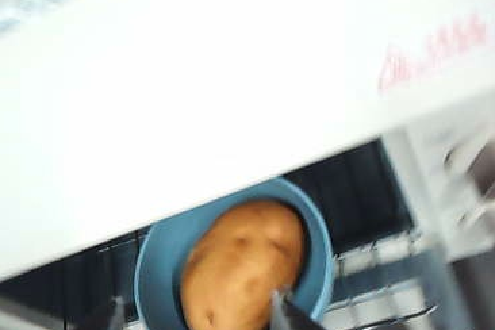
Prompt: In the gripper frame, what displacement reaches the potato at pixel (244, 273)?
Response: Right: 22 millimeters; down: 88 millimeters; forward: 180 millimeters.

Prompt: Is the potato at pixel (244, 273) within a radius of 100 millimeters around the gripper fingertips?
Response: No.

